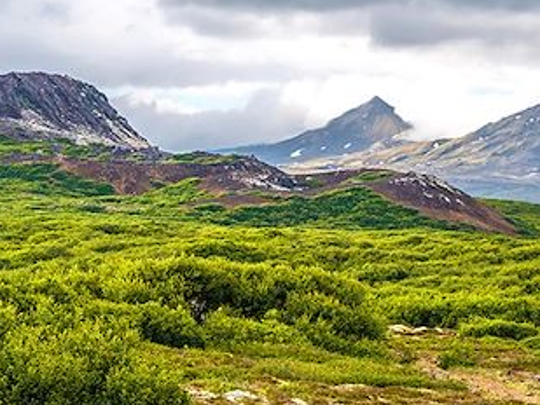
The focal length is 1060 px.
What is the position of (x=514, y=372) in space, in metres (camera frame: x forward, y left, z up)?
(48.96, -11.24, -7.86)

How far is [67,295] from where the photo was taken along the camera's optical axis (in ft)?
162

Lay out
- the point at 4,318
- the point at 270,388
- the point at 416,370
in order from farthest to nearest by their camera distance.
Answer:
the point at 416,370, the point at 270,388, the point at 4,318

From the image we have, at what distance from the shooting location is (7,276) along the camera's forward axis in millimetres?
49646

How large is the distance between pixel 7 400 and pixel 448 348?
113ft

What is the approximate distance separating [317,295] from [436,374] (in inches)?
479

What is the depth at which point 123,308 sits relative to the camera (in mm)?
48378

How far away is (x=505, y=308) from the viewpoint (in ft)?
225

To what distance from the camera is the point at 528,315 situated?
67.5 meters

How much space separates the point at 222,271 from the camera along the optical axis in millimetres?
59724

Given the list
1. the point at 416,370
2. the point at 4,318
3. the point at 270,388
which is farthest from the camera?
the point at 416,370

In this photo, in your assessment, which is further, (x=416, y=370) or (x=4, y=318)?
(x=416, y=370)

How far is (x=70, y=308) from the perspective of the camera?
44.4 m

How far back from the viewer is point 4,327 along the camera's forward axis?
1190 inches

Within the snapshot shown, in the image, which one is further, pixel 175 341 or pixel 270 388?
pixel 175 341

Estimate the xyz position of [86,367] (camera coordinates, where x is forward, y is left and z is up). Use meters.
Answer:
(26.83, 4.68, -4.22)

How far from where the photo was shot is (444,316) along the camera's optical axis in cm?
6916

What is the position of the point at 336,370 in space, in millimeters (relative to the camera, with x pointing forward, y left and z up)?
(43469, -2719, -6936)

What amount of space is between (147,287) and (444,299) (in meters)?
24.9

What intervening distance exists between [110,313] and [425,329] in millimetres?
26420

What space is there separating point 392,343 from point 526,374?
1160cm

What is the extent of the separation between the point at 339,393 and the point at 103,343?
13.0m
